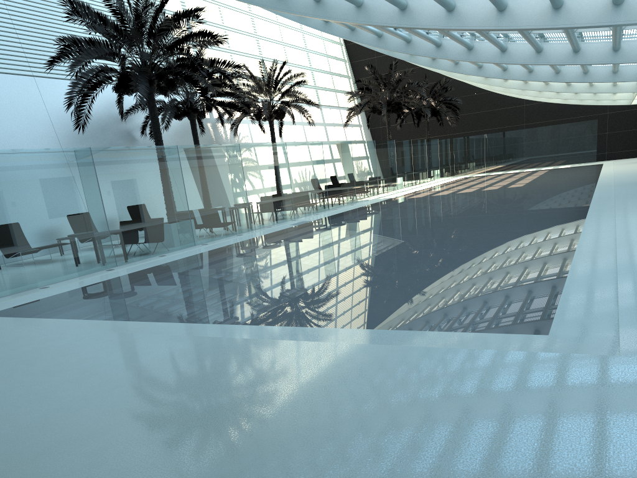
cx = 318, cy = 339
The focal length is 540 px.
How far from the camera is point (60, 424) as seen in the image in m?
4.12

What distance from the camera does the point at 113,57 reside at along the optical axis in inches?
559

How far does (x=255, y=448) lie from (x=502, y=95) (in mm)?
40892

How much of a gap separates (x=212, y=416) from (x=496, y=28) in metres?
9.79

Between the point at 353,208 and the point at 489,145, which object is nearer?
the point at 353,208

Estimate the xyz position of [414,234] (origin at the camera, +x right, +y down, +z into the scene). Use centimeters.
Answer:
(221, -243, 1248)

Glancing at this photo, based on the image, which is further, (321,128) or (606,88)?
(321,128)

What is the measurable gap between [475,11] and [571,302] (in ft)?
23.8

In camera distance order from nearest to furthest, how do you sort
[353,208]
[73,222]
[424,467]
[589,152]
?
[424,467] → [73,222] → [353,208] → [589,152]

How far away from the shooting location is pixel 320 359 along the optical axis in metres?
4.86

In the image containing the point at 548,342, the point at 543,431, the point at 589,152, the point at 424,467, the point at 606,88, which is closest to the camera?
the point at 424,467

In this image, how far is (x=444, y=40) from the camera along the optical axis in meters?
16.1

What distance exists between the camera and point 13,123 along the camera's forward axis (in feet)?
56.9

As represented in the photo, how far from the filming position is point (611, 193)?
52.5ft

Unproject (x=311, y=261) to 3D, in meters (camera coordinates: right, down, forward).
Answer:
(-0.13, -1.50, 10.41)

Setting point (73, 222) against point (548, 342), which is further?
point (73, 222)

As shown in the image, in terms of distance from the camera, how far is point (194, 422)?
3883mm

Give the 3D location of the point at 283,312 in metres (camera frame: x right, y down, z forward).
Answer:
(-0.44, -0.35, 6.86)

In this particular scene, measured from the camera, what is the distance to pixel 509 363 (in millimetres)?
4255

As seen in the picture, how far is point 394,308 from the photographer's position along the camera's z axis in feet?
21.1

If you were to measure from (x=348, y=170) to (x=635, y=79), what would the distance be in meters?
11.0

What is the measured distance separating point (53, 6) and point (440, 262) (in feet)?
62.2

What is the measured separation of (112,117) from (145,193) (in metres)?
9.70
